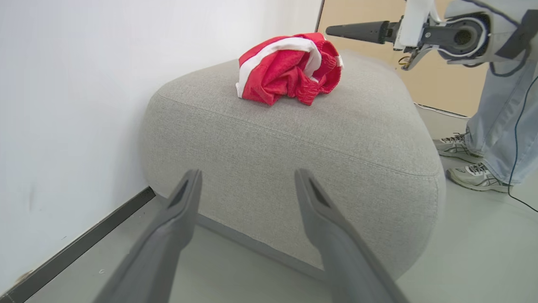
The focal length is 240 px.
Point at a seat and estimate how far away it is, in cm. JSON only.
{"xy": [329, 140], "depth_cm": 34.8}
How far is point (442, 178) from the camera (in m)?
0.34
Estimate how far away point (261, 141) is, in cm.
36.9
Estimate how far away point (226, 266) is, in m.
0.51
